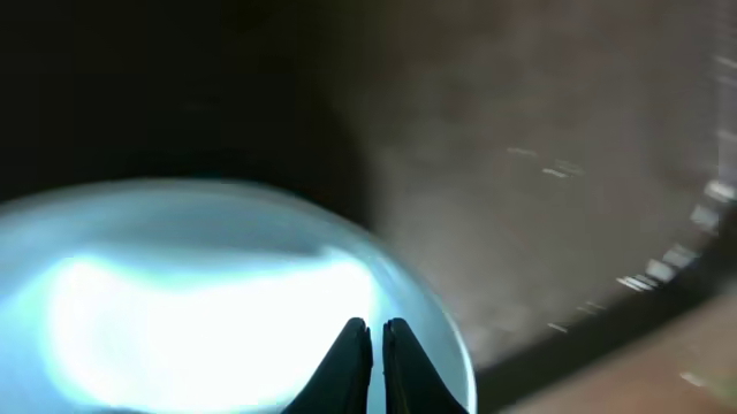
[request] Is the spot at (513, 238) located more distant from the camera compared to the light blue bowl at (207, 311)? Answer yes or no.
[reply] Yes
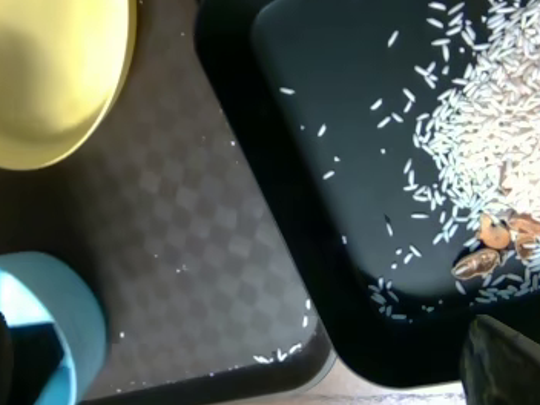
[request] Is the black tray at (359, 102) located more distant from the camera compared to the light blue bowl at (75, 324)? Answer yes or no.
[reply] No
